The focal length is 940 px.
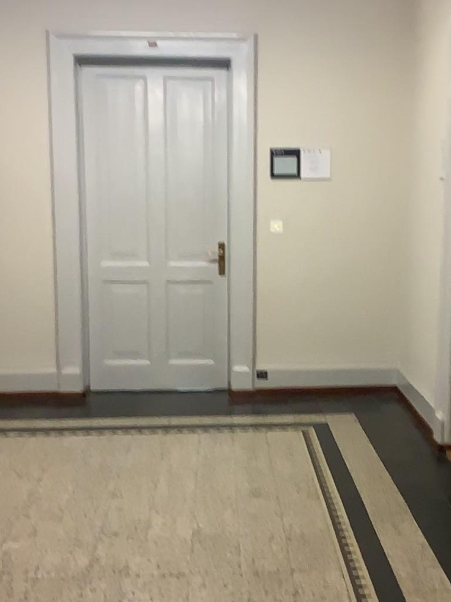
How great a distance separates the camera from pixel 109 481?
15.6ft

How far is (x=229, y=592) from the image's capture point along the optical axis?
137 inches

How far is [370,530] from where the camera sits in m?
4.06

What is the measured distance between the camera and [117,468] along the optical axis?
4979 millimetres
